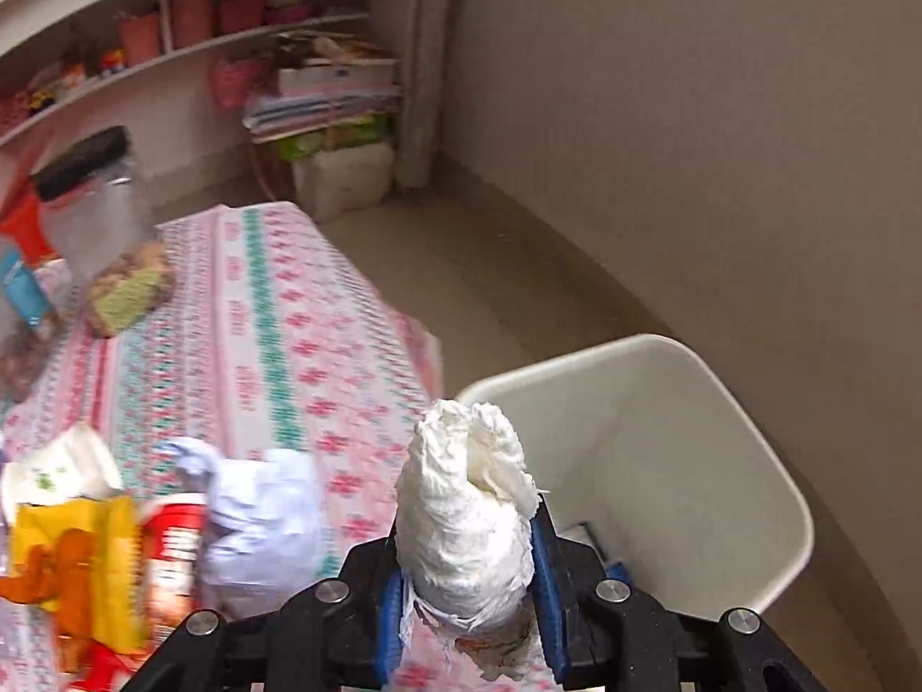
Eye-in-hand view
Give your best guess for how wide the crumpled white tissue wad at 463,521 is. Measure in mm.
29mm
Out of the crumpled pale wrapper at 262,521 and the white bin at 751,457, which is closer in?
The crumpled pale wrapper
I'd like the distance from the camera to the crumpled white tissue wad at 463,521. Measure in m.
0.08m
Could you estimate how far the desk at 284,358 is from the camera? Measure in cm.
29cm
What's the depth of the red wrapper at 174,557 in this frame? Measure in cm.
14cm
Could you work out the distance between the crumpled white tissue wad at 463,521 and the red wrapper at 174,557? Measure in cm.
14cm
